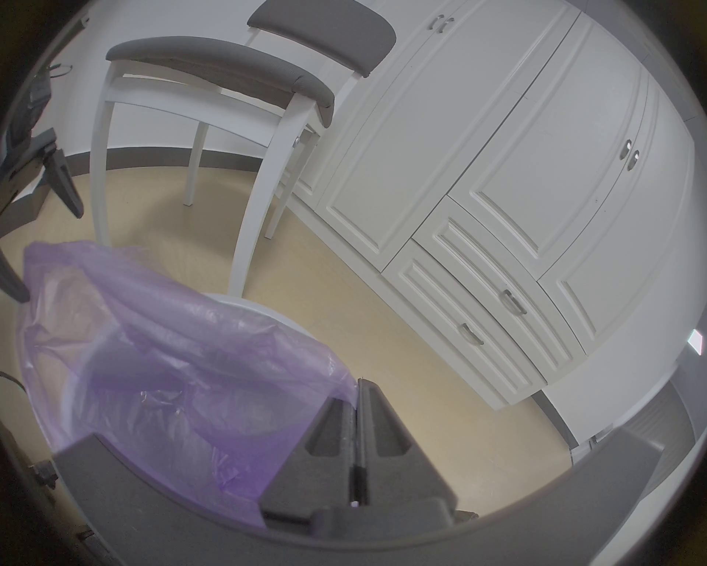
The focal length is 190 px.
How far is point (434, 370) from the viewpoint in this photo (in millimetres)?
616

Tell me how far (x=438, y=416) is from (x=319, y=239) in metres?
0.799

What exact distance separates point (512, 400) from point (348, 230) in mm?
973

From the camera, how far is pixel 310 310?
20.51 inches

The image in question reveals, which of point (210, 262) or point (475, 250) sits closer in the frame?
point (210, 262)

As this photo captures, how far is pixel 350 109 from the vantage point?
58.3 cm

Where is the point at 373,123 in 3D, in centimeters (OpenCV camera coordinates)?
(7.2, -57.9, 56.6)

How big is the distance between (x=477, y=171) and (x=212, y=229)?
83.9 centimetres

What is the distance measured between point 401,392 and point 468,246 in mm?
477

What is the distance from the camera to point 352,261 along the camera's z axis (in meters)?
0.784

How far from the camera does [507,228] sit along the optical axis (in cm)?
46.2

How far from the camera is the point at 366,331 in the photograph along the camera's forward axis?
58.6 centimetres

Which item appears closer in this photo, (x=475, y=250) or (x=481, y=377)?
(x=475, y=250)

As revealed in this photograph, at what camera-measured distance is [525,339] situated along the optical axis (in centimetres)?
49.5

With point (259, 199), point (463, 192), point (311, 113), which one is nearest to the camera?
point (311, 113)

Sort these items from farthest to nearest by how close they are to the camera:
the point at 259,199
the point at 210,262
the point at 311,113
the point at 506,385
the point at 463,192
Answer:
the point at 506,385 → the point at 463,192 → the point at 210,262 → the point at 259,199 → the point at 311,113

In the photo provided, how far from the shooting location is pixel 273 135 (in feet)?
0.556

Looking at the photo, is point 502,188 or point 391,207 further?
point 391,207

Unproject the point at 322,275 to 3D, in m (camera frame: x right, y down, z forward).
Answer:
(-0.108, -0.028, 0.663)

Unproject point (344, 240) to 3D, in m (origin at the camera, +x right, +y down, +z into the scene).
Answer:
(-0.038, -0.177, 0.775)

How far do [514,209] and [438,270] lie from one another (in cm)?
30.9

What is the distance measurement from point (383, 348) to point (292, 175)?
1.930 ft

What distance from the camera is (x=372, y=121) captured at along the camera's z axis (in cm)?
56.3
